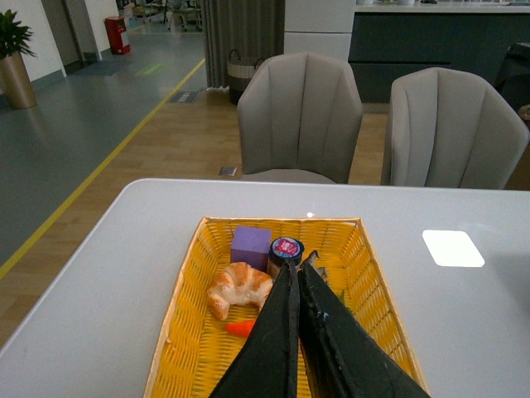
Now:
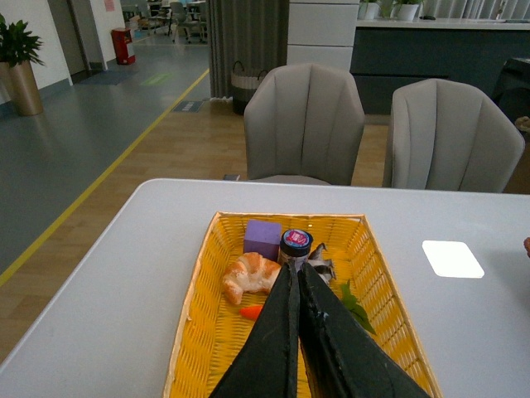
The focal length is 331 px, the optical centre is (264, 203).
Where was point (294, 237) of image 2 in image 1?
[284, 246]
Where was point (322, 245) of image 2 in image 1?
[315, 252]
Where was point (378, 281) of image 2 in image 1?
[373, 293]
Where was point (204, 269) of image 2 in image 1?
[187, 281]
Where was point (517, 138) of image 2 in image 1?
[521, 128]
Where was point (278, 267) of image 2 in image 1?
[267, 277]
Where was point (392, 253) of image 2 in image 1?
[390, 258]
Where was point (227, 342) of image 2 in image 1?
[211, 362]
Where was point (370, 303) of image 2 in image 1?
[365, 317]
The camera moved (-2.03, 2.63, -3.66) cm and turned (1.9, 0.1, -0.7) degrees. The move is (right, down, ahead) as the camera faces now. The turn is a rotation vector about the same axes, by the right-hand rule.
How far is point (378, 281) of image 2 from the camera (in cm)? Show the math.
Same point in image 1: (373, 293)
Lens distortion: small
With the camera's turn undone = (373, 293) rotated by (-1.9, -0.1, 0.7) degrees = (372, 306)
Parallax in y = 306 − 281 = 25 px
Pixels from centre = 306 − 203 = 103 px
Depth = (focal length × move down − pixels from centre × move ahead) ÷ parallax = (331 × 2.63 − 103 × (-3.66)) ÷ 25 = (870.53 − (-376.98)) ÷ 25 = 1247.51 ÷ 25 = 49.9 cm
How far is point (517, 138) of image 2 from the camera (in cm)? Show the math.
Same point in image 1: (521, 128)
Lens distortion: small
With the camera's turn undone = (521, 128) rotated by (-1.9, -0.1, 0.7) degrees = (519, 143)
Parallax in y = 143 − 138 = 5 px, too small to triangulate
Estimated depth ≈ 95.2 cm
